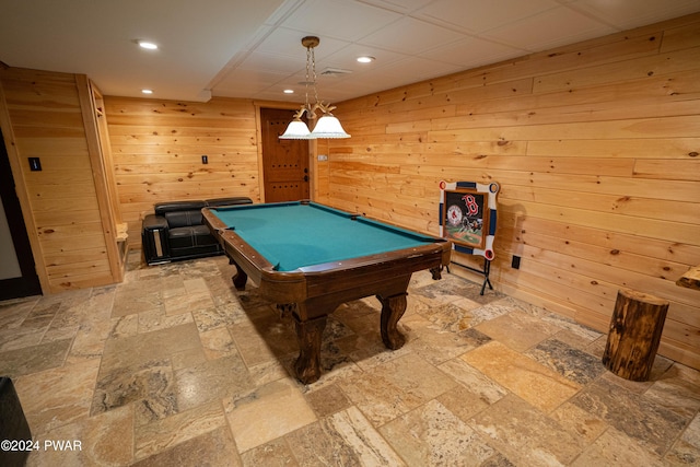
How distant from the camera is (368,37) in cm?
254

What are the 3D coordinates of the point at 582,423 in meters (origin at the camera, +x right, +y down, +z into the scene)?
(1.29, 1.06, 1.77)

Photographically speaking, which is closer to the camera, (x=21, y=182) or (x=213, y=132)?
(x=21, y=182)

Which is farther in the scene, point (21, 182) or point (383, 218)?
point (383, 218)

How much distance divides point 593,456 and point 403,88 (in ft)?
13.8

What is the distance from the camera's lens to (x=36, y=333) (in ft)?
8.71

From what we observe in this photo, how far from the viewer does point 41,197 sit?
323cm

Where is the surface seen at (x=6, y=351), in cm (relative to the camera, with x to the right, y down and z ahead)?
(-259, 89, 241)

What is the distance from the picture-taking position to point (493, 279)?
350 cm

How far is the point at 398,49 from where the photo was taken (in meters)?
2.84

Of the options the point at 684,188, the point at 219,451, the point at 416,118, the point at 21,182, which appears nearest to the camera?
the point at 219,451

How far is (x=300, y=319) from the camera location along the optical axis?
78.8 inches

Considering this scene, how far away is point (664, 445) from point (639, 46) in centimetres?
255

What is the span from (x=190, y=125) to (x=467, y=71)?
414 centimetres

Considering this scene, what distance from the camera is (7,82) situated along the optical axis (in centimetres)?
296

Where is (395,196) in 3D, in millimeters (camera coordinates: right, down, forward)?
(676, -554, 4750)

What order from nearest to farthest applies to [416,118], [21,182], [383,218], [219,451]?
[219,451], [21,182], [416,118], [383,218]

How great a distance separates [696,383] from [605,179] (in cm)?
150

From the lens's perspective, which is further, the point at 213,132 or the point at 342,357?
the point at 213,132

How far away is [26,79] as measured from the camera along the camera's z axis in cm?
302

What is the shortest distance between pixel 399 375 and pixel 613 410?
4.06 ft

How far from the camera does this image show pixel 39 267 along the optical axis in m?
3.33

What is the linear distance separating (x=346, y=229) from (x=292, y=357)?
1.12m
